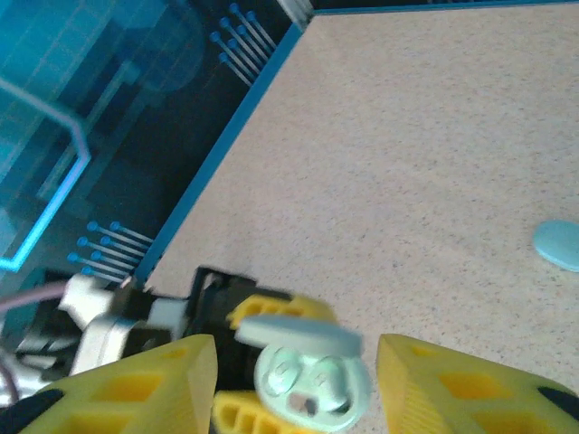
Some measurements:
> Is the surface at (241, 350) more in the foreground than the surface at (415, 171)? True or false?
True
> Quick one: the surface at (336, 111) nearer the lens than the surface at (504, 221)? True or false?
False
> the surface at (503, 226) further than 20 cm from cam
True or false?
True
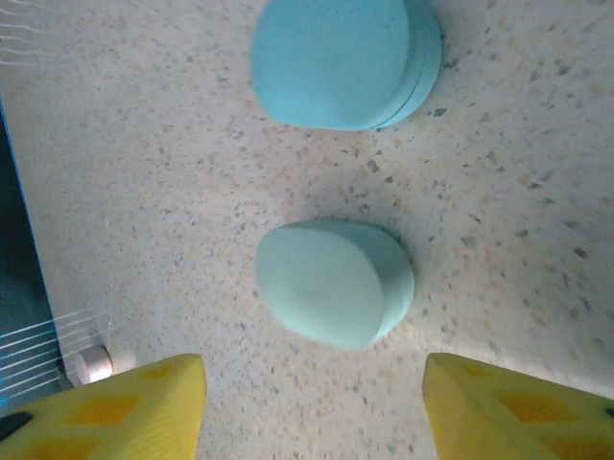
> Is the surface at (421, 111) more in the foreground than the surface at (595, 16)? True or false?
False
> Quick one: the surface at (344, 153) nearer the lens than the surface at (421, 84)? True or false?
False
> the surface at (533, 339) further than 8 cm from cam
True or false?
True
